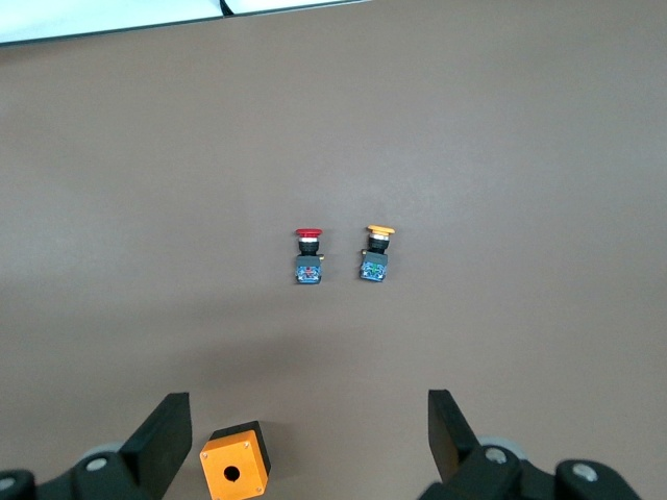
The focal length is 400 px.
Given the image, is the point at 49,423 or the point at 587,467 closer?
the point at 587,467

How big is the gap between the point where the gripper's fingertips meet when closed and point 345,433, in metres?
0.49

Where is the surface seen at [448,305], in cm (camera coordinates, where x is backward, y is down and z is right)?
(-59.7, 8.0, 16.7)

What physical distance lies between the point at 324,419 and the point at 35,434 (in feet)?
1.44

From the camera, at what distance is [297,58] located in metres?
0.58

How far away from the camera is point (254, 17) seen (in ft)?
1.91

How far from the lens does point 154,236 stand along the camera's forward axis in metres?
0.59

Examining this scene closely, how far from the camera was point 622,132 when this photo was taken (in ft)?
1.92

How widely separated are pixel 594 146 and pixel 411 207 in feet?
0.93

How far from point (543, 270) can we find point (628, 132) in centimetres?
23.5

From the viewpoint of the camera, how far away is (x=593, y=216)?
590 millimetres

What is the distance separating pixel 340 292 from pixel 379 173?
0.18m

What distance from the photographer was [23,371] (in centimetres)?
60.2

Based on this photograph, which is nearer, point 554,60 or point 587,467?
point 587,467

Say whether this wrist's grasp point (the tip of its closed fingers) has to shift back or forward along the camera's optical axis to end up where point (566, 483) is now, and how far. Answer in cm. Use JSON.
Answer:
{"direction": "back", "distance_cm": 7.1}

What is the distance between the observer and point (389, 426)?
604mm

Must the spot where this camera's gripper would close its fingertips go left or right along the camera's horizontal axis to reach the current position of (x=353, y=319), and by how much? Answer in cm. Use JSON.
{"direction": "right", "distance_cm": 3.7}

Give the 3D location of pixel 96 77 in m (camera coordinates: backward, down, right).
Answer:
(-0.586, -0.256, -0.352)

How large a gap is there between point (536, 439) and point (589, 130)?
466 millimetres

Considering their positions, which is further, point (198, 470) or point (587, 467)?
point (198, 470)

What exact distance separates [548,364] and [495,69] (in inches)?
17.42

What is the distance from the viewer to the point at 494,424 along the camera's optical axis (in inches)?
23.76

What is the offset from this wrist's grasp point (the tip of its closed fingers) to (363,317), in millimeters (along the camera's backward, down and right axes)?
(-434, 37, 51)

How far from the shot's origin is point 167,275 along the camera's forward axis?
0.60 m

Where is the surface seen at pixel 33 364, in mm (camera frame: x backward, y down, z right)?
(-602, 170, -456)
